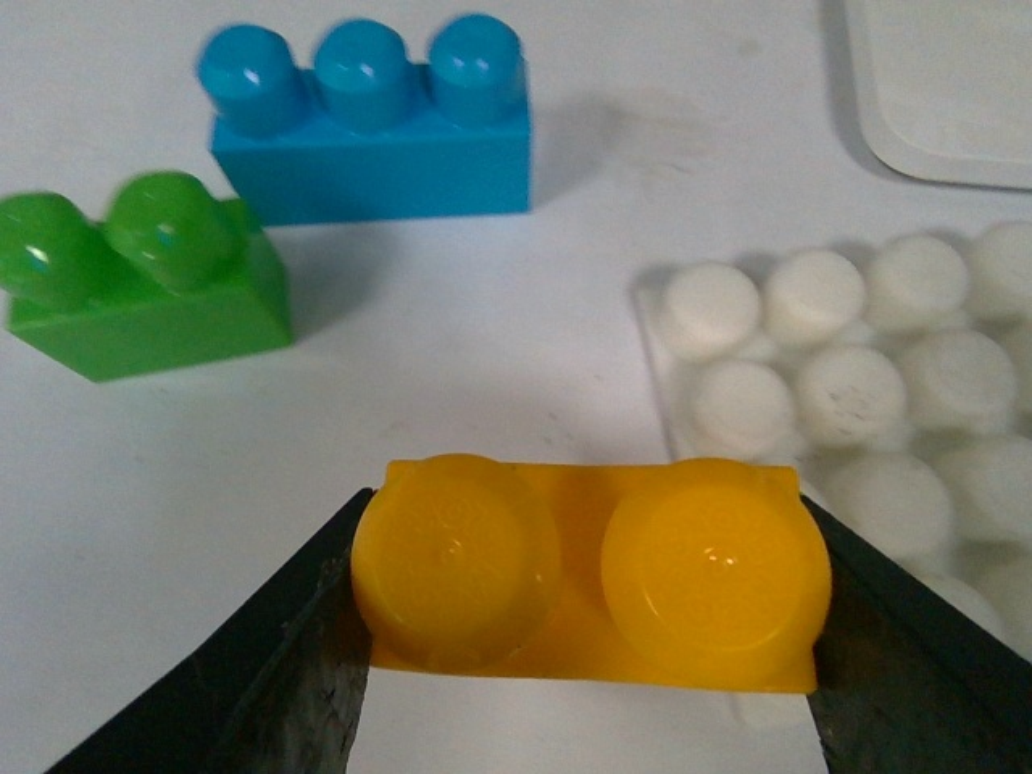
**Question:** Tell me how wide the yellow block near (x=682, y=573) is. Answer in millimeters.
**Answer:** About 28mm across.

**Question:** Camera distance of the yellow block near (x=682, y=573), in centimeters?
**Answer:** I'd estimate 7.3cm.

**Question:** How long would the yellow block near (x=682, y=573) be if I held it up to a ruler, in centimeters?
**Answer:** I'd say 5.6cm.

